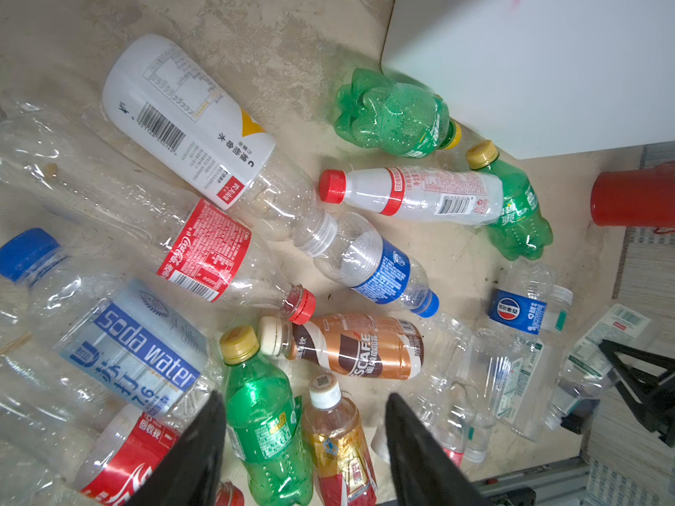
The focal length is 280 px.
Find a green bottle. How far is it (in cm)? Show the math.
Location: (521, 236)
Edges: (479, 143), (532, 259)
Size in pixels = √((532 − 479)² + (259 − 143)²) = 128 px
Physical size ≈ 16.0 cm
Distance = focal length × physical size / size in pixels = 280 × 16.0 / 128 = 35.0 cm
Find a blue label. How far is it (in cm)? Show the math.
Location: (384, 287)
Edges: (372, 300), (401, 251)
Size in pixels = √((401 − 372)² + (300 − 251)²) = 57 px
Physical size ≈ 5.3 cm
Distance = focal length × physical size / size in pixels = 280 × 5.3 / 57 = 26.0 cm
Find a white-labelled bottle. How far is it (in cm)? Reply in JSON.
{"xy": [417, 194], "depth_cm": 27.6}
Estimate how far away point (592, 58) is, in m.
0.214
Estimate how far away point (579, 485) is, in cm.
57.8
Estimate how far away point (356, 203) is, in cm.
27.6
